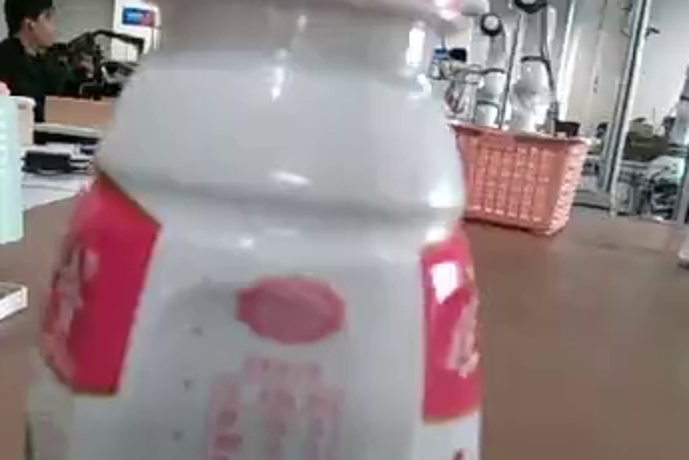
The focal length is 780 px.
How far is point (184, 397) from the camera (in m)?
0.08
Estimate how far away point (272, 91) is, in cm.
8.5
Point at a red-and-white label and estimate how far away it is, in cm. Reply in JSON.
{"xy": [110, 241], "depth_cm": 8.5}
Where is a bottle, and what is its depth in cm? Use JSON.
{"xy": [256, 397], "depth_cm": 8.3}
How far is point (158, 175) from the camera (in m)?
0.09
